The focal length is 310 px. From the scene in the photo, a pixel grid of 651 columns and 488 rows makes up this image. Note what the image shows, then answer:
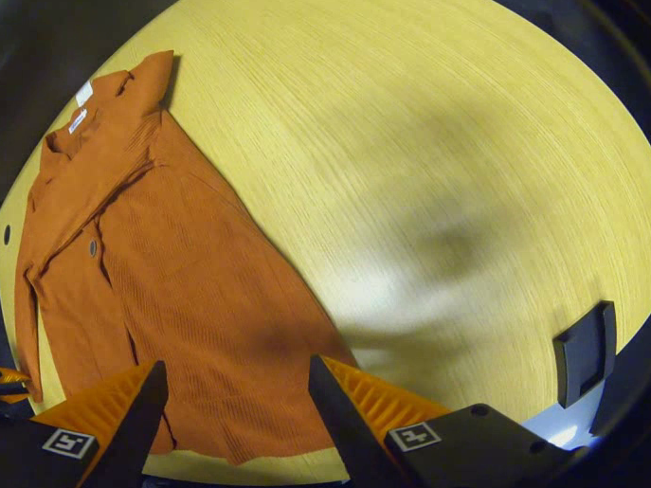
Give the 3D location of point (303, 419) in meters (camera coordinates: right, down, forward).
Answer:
(-0.006, 0.160, 0.209)

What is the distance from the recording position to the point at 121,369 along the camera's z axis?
26.2 centimetres

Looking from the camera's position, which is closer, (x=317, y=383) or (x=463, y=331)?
(x=317, y=383)

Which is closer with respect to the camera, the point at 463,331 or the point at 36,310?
the point at 463,331

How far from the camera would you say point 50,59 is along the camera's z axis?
267mm

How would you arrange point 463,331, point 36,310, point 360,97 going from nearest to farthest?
point 463,331
point 360,97
point 36,310

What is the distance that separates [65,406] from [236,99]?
32.0cm

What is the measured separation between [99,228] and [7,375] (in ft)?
1.591

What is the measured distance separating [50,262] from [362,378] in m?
0.484

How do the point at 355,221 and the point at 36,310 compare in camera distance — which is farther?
the point at 36,310

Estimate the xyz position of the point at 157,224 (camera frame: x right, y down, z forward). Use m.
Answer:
(-0.169, -0.023, 0.274)

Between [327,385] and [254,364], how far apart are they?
122mm

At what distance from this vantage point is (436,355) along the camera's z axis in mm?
196

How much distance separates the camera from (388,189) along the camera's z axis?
220mm

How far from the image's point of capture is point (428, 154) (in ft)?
0.698

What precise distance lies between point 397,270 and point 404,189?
66 millimetres

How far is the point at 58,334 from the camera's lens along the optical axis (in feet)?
1.025

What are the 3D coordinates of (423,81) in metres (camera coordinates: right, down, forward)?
(0.095, -0.151, 0.217)

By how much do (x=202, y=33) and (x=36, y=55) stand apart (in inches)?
12.63

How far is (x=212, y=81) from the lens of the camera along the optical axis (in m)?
0.285

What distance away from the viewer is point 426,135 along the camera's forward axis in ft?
0.703

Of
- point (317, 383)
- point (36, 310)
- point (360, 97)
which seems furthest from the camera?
point (36, 310)

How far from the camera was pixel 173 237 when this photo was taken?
0.266 metres
